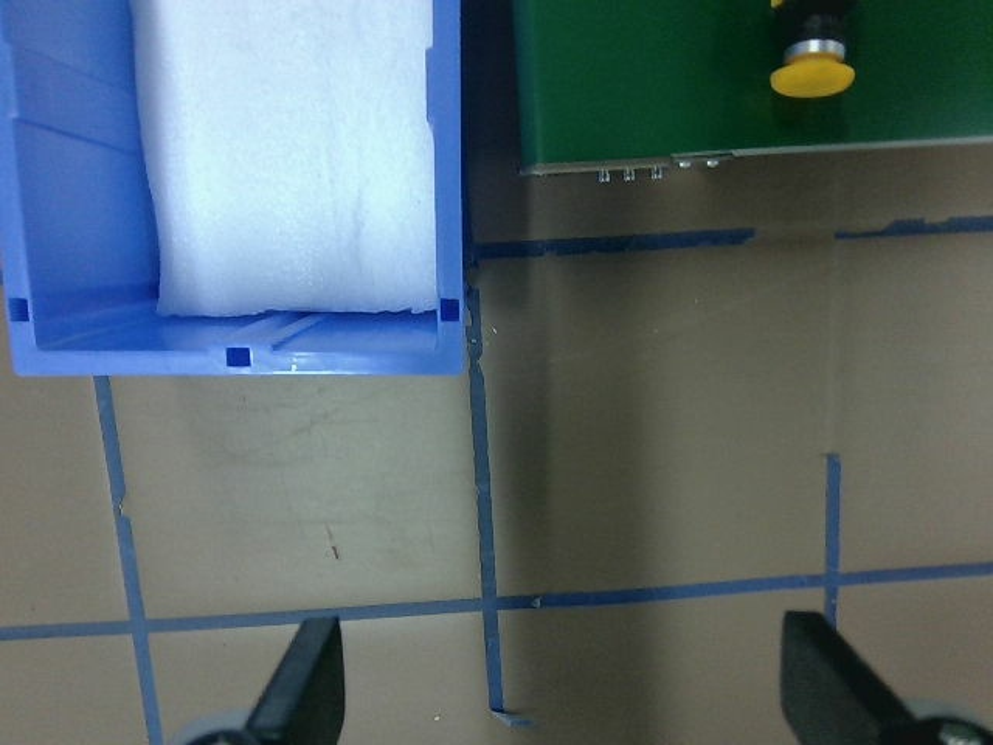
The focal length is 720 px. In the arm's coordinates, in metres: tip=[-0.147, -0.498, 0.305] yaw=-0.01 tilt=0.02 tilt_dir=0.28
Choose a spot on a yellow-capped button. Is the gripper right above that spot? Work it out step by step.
Yellow-capped button: pixel (812, 76)
Going straight down, the gripper lands at: (514, 410)
Offset right in the image: about 0.149 m
Offset up in the image: about 0.180 m
Image right, in the arm's axes = (cos(yaw), sin(yaw)) = (cos(-0.01), sin(-0.01)) = (1.000, -0.010)
Image up, in the arm's axes = (-sin(yaw), cos(yaw)) = (0.010, 1.000)
Move = offset right * image right + offset up * image up = 0.149 * (1.000, -0.010) + 0.180 * (0.010, 1.000) = (0.151, 0.179) m
Goal = tip + move = (-0.147, -0.498) + (0.151, 0.179) = (0.004, -0.319) m
Distance to move = sqrt(0.151^2 + 0.179^2) = 0.234 m
Lined up (within 0.02 m)? 0.234 >= 0.02, so no
